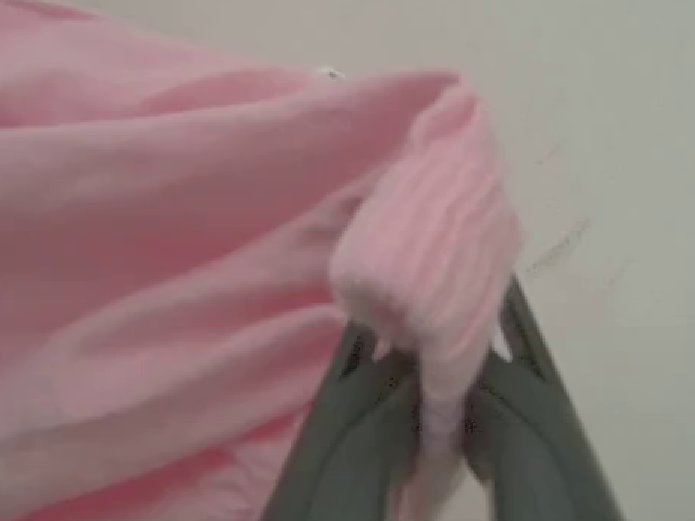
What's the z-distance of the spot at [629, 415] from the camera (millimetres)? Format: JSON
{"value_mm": 242}
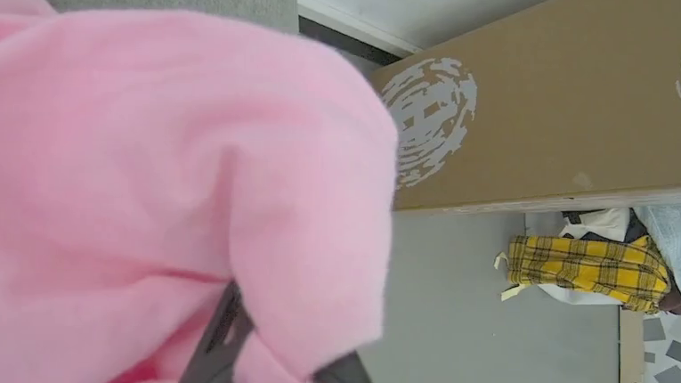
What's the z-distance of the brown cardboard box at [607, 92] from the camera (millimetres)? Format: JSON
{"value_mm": 501}
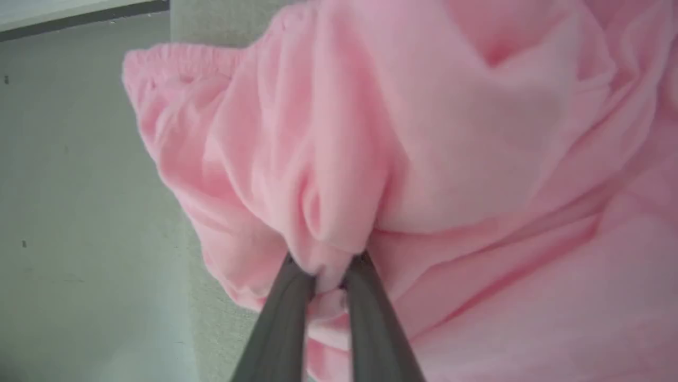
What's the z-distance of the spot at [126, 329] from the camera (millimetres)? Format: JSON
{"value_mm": 616}
